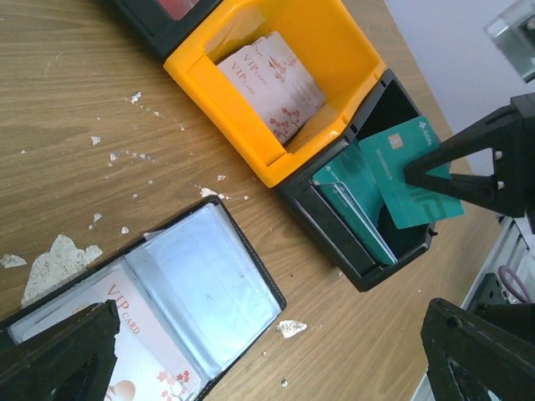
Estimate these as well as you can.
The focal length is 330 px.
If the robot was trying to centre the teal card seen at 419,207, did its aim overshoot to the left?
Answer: Yes.
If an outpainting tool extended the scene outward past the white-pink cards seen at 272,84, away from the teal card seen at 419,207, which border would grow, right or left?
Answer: Left.
